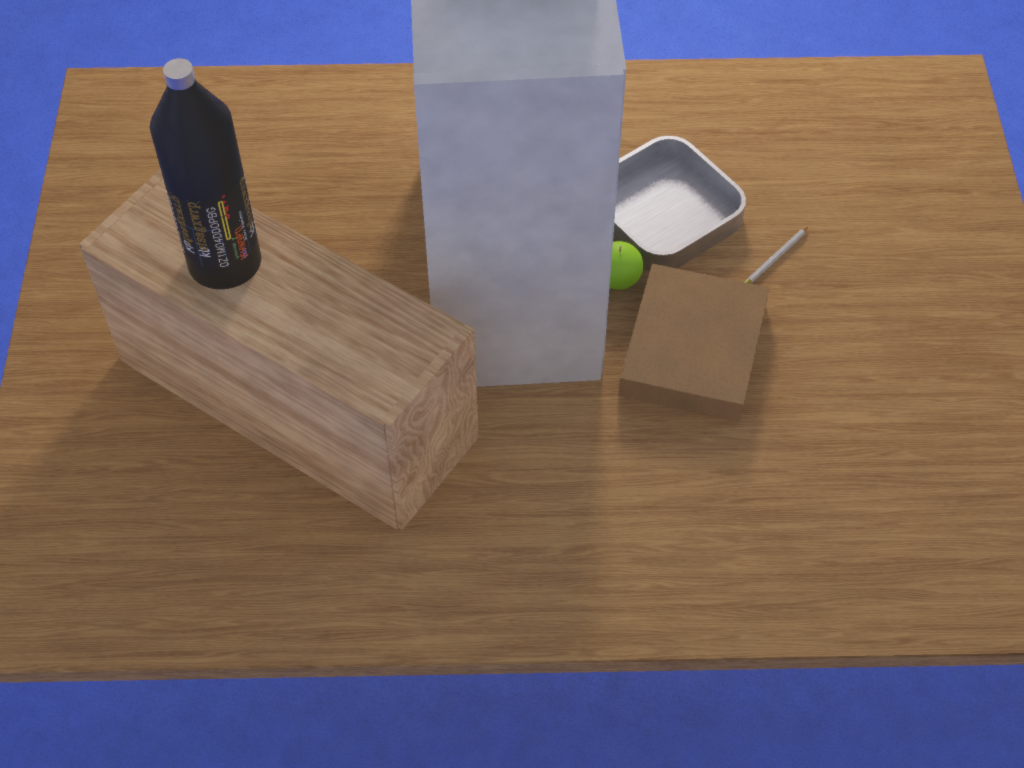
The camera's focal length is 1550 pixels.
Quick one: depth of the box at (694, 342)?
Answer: approx. 2.02 m
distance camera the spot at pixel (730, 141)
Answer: approx. 2.28 m
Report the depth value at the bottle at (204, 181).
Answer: approx. 1.68 m
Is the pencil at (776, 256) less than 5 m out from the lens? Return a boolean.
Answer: true
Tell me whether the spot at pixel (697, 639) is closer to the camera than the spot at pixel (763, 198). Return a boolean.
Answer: true
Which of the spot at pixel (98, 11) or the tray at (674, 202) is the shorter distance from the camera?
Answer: the tray at (674, 202)
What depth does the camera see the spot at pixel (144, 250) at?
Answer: approx. 1.87 m
